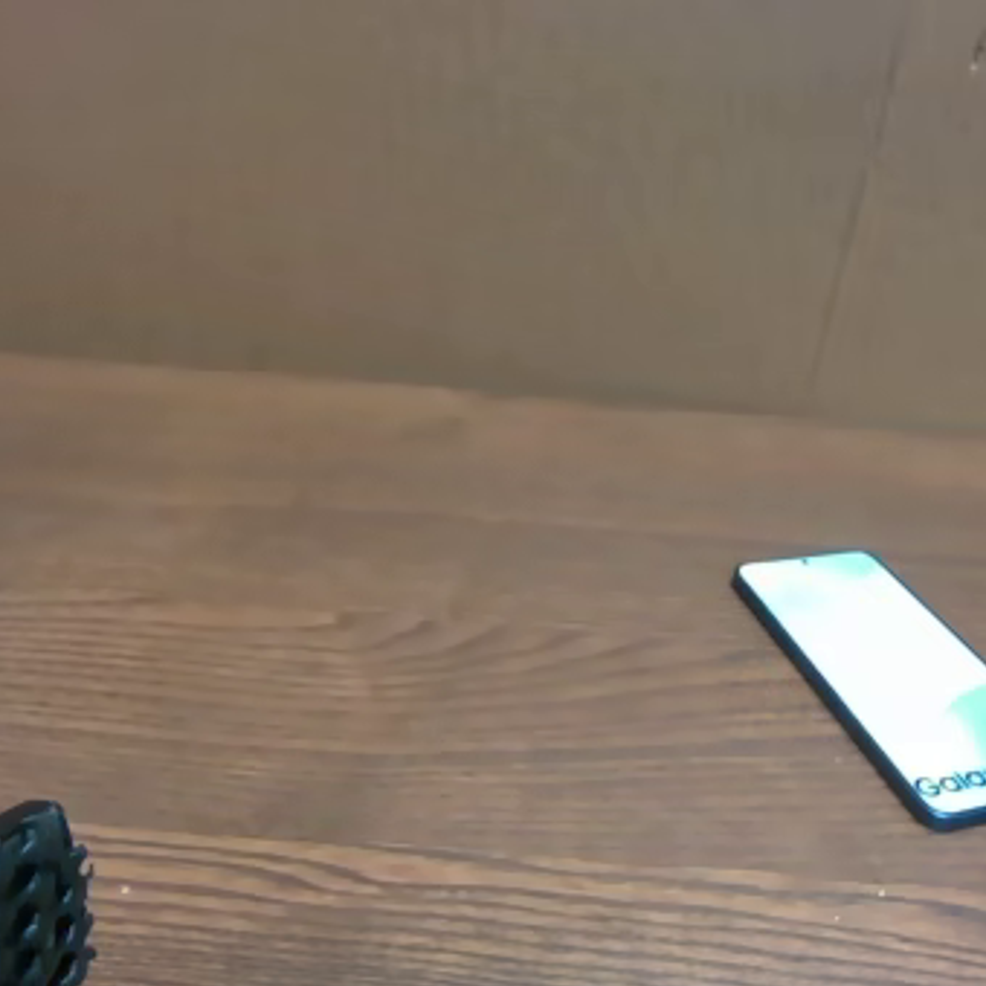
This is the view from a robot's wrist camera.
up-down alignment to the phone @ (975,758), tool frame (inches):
6 down
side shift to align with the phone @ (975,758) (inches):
6 to the right
